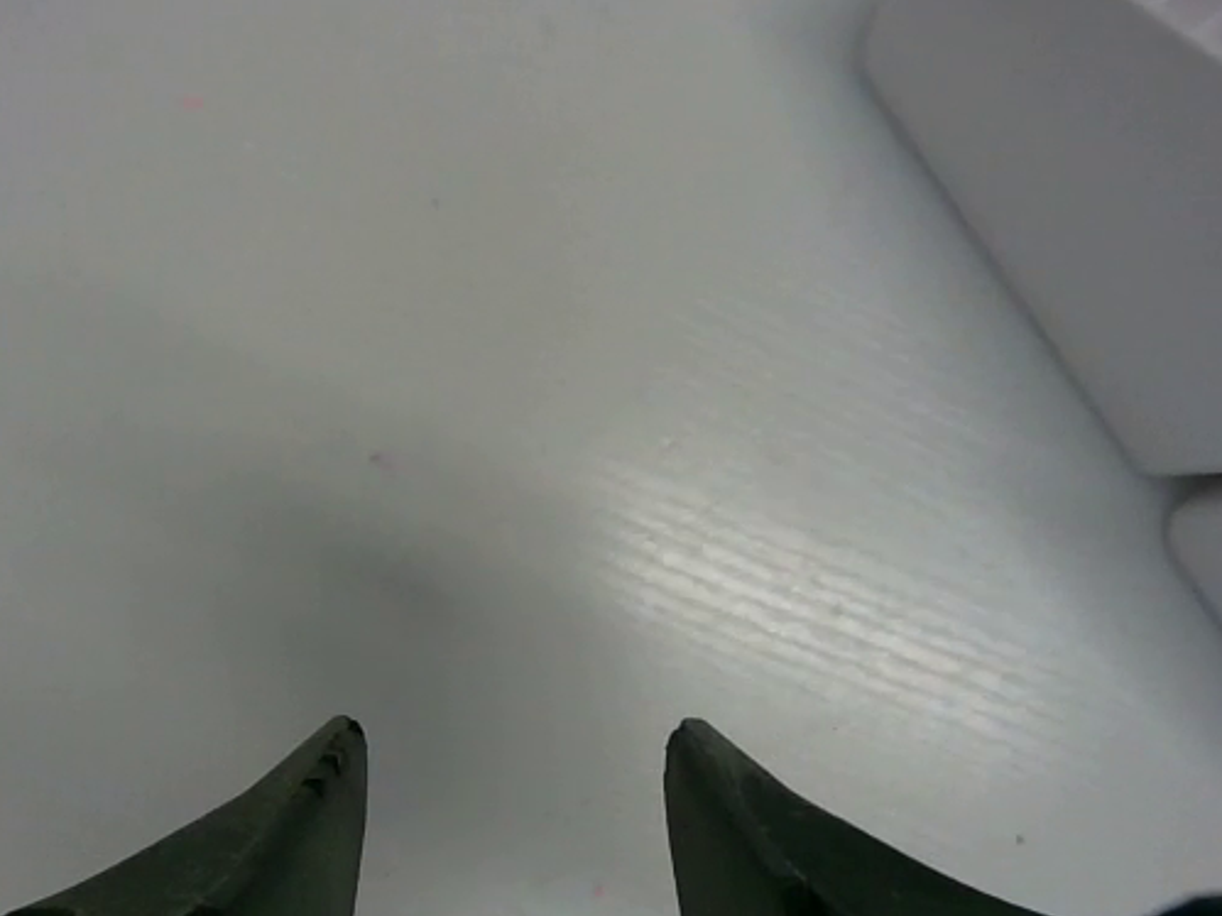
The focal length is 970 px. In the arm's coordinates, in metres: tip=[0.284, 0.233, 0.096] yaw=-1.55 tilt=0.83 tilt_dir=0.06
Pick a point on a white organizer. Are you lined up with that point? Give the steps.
White organizer: at (1113, 135)
Where the gripper would land if lowered vertically: (537, 672)
Gap right in the picture ~ 0.117 m
Gap up in the picture ~ 0.112 m
Picture right, in the arm's axes = (cos(yaw), sin(yaw)) = (cos(-1.55), sin(-1.55)) = (0.021, -1.000)
Picture up, in the arm's axes = (-sin(yaw), cos(yaw)) = (1.000, 0.021)
Move = gap right * picture right + gap up * picture up = 0.117 * (0.021, -1.000) + 0.112 * (1.000, 0.021) = (0.114, -0.115) m
Goal = tip + move = (0.284, 0.233) + (0.114, -0.115) = (0.398, 0.118) m
Distance to move = sqrt(0.114**2 + (-0.115)**2) = 0.162 m
Lined up (within 0.02 m)? 0.162 >= 0.02, so no
